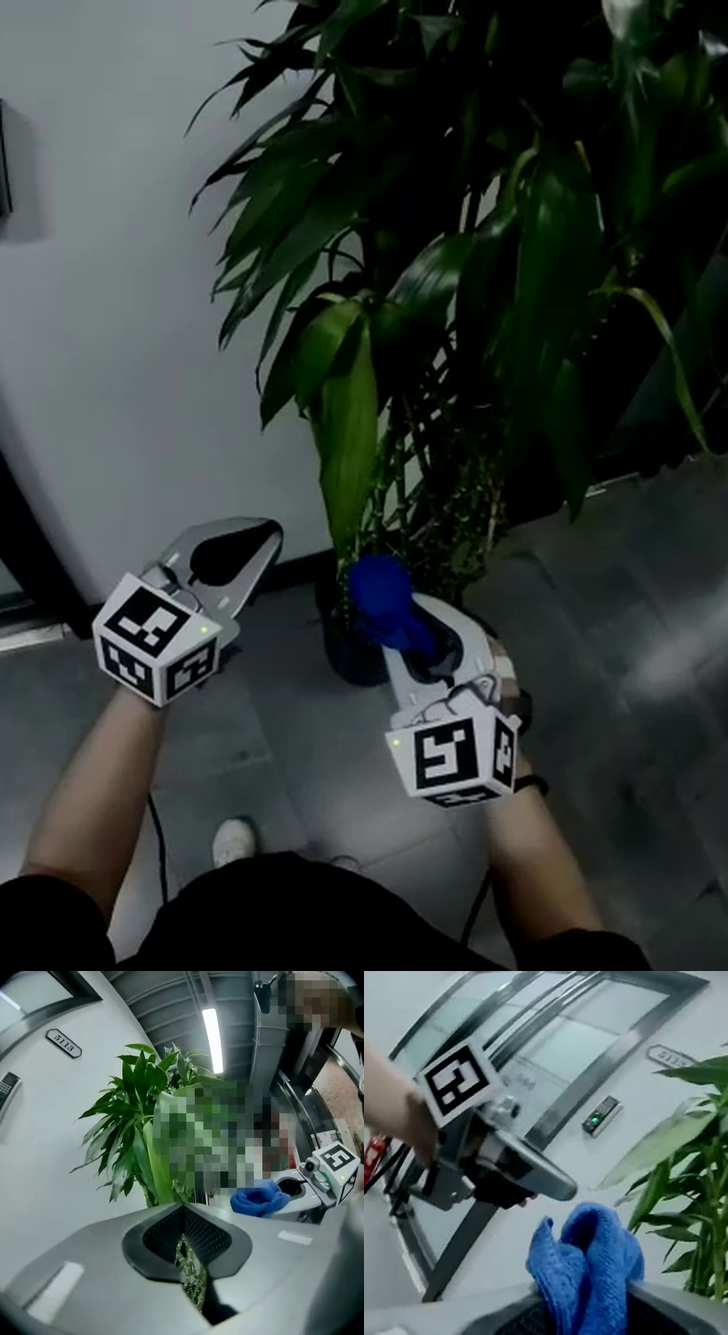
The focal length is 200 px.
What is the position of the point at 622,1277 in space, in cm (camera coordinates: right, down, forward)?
(3.2, 5.7, 7.4)

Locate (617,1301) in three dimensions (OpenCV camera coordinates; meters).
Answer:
(0.027, 0.063, 0.066)

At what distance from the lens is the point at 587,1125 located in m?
0.808

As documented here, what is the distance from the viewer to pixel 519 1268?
2.556 feet

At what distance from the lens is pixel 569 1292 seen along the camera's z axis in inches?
2.88

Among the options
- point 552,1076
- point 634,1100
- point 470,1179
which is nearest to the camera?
point 470,1179

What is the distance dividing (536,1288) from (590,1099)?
2.926 feet

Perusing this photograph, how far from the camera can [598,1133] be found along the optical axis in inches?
31.53

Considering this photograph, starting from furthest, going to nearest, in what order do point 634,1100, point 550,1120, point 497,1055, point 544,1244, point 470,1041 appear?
point 497,1055 → point 550,1120 → point 634,1100 → point 470,1041 → point 544,1244

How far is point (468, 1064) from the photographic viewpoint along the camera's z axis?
0.576 feet

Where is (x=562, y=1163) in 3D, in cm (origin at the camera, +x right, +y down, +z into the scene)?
(6.5, 4.4, 83.8)

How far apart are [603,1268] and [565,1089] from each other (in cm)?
100.6

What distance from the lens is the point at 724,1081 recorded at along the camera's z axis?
22.7 cm

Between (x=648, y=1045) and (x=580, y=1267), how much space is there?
3.588 feet

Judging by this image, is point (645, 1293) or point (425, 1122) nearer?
point (645, 1293)

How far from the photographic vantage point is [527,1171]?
18.9 cm

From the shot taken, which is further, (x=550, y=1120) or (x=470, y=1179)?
(x=550, y=1120)

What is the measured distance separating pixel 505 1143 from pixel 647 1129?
27.10 inches

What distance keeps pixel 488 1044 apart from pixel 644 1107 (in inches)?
50.79

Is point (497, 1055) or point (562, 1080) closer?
point (562, 1080)

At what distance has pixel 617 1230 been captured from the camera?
0.299ft

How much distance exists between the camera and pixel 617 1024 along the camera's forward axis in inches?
42.16

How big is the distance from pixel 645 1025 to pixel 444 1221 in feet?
5.178
